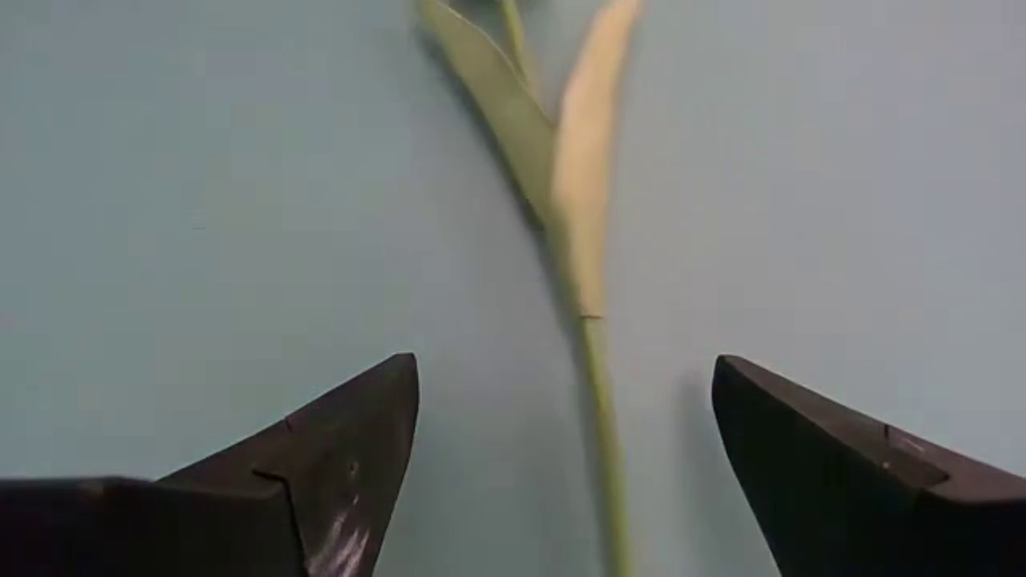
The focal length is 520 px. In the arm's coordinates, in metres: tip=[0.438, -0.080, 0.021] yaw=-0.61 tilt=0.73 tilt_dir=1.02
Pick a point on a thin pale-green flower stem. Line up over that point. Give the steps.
Thin pale-green flower stem: at (515, 42)
Where the gripper would land: (568, 392)
Offset right in the picture ~ -0.012 m
Offset up in the picture ~ 0.098 m
Picture right, in the arm's axes = (cos(yaw), sin(yaw)) = (cos(-0.61), sin(-0.61)) = (0.820, -0.573)
Picture up, in the arm's axes = (-sin(yaw), cos(yaw)) = (0.573, 0.820)
Move = offset right * picture right + offset up * picture up = -0.012 * (0.820, -0.573) + 0.098 * (0.573, 0.820) = (0.046, 0.087) m
Goal = tip + move = (0.438, -0.080) + (0.046, 0.087) = (0.484, 0.007) m
Length of the move = sqrt(0.046**2 + 0.087**2) = 0.098 m
Lined up before the move (within 0.02 m)? 0.098 >= 0.02, so no
